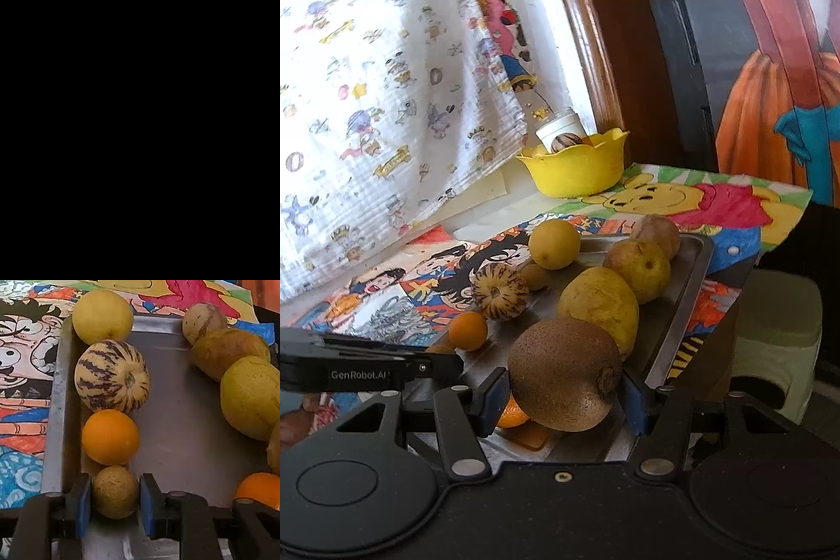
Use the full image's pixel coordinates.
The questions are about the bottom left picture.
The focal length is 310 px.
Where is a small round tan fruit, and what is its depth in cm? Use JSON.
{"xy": [115, 491], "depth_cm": 13.7}
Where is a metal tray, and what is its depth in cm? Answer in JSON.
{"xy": [179, 434], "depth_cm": 21.4}
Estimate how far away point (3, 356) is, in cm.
25.6
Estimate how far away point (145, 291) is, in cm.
43.2
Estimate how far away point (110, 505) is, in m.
0.138
